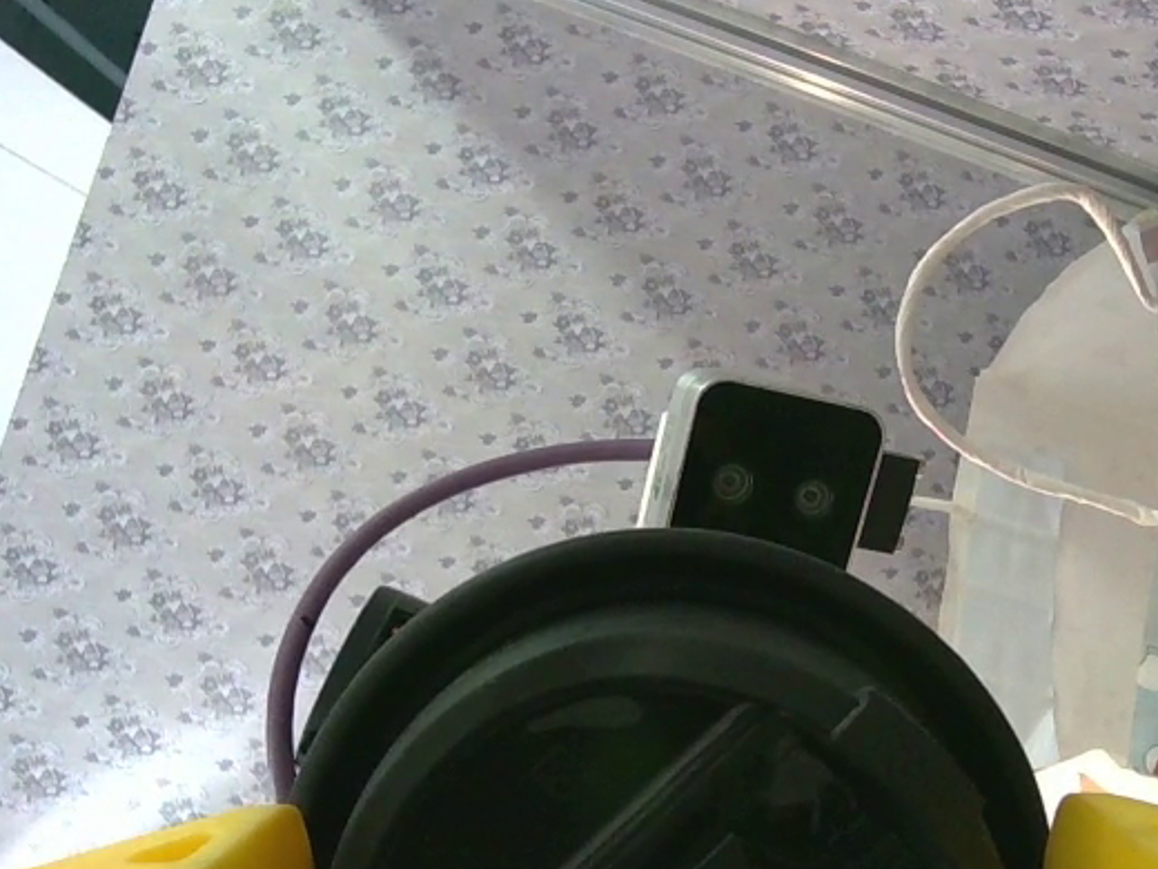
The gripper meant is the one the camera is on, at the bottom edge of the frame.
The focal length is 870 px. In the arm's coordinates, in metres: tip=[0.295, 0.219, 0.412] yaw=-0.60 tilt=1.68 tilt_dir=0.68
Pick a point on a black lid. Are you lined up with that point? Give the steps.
Black lid: at (664, 787)
Where the gripper would land, going straight down: (681, 840)
Error right in the picture: about 0.008 m
Error up in the picture: about -0.006 m (as if seen from straight overhead; perspective puts the point's pixel above the landing spot)
Picture right, in the arm's axes = (cos(yaw), sin(yaw)) = (cos(-0.60), sin(-0.60)) = (0.825, -0.565)
Picture up, in the arm's axes = (-sin(yaw), cos(yaw)) = (0.565, 0.825)
Move = error right * picture right + error up * picture up = 0.008 * (0.825, -0.565) + (-0.006) * (0.565, 0.825) = (0.003, -0.009) m
Target = tip + move = (0.295, 0.219) + (0.003, -0.009) = (0.298, 0.210) m
Length of the move = sqrt(0.003^2 + (-0.009)^2) = 0.009 m
Lined up (within 0.02 m)? 0.009 < 0.02, so yes
